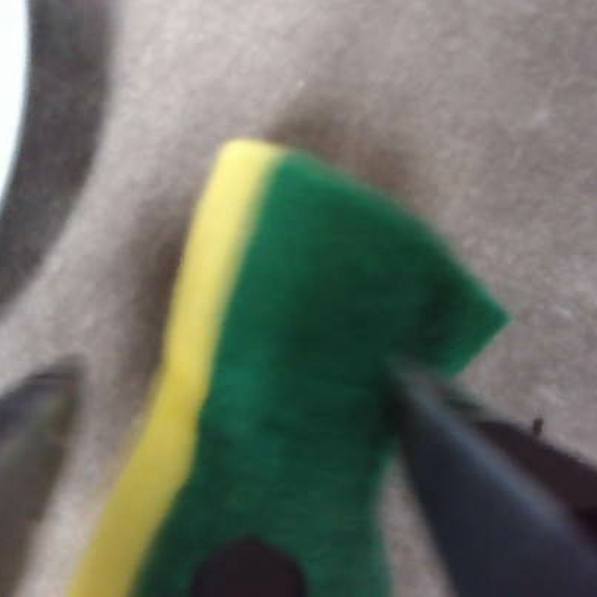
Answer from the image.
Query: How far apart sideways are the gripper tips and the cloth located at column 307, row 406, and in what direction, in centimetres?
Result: Right: 1.4 centimetres.
